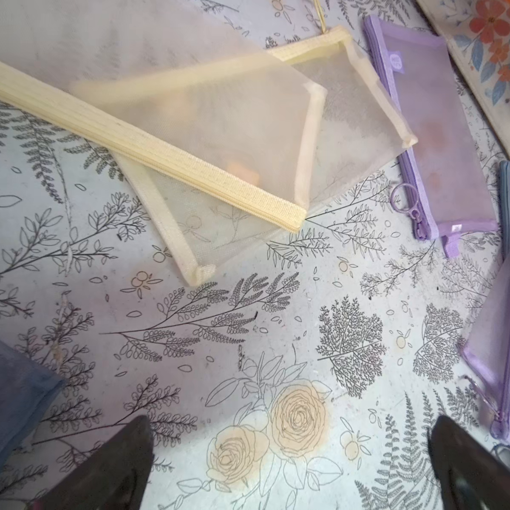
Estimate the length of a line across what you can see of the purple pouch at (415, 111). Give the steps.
Actual size ≈ 22.8 cm
Edges: (389, 23), (457, 254)
Apparent size = √((457 - 389)² + (254 - 23)²) = 241 px
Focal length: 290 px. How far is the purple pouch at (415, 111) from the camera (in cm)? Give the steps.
Depth = focal length × actual size / apparent size = 290 × 22.8 / 241 = 27.4 cm
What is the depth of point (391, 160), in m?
0.256
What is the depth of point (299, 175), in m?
0.196
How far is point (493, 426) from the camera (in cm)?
23.3
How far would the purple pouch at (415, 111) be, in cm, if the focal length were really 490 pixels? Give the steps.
Depth = focal length × actual size / apparent size = 490 × 22.8 / 241 = 46.4 cm
